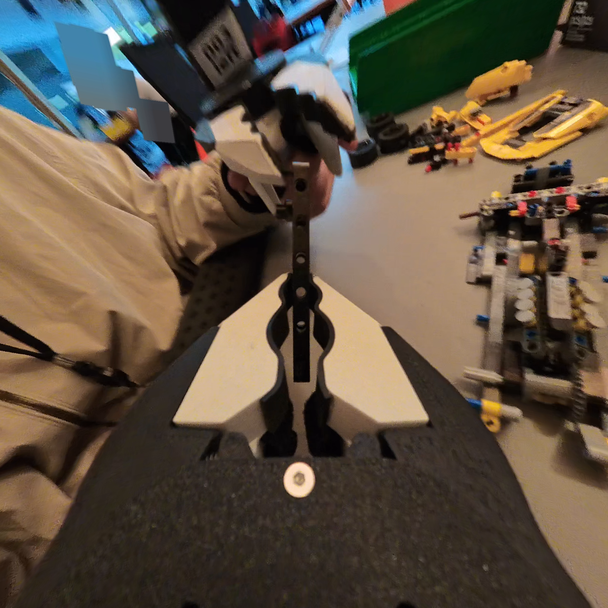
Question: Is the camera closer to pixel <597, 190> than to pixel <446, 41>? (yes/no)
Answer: yes

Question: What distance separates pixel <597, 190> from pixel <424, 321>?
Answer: Estimated: 153 mm.

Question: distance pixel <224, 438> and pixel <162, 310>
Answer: Approximately 313 mm.

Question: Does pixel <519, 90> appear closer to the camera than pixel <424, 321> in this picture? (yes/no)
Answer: no

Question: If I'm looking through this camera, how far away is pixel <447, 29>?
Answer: About 362 mm.

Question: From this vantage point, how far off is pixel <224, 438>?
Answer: 60 mm, roughly.

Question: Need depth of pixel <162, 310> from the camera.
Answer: It's about 327 mm away.

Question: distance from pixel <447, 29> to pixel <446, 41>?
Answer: About 12 mm apart.

